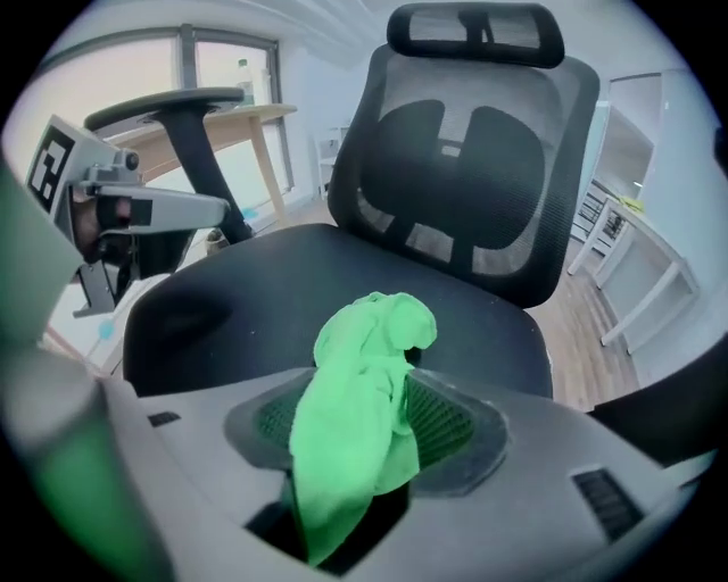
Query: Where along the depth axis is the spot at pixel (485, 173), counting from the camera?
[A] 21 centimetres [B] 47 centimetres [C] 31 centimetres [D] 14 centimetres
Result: A
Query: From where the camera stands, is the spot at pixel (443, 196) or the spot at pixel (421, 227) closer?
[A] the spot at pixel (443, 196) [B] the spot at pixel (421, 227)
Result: A
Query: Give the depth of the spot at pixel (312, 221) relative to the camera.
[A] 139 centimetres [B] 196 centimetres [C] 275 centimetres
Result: A
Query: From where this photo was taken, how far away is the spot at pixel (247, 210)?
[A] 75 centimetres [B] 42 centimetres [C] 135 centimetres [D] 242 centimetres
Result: C
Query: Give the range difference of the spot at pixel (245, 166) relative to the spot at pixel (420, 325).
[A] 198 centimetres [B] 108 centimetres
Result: B
